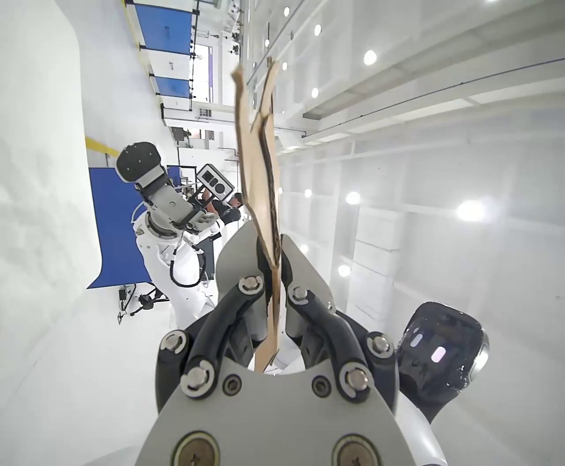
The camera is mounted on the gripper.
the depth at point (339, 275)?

610.6 cm

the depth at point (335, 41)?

436.1 cm

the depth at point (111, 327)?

221.1 cm

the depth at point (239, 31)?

586.7 cm

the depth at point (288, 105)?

631.1 cm

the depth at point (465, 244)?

351.5 cm

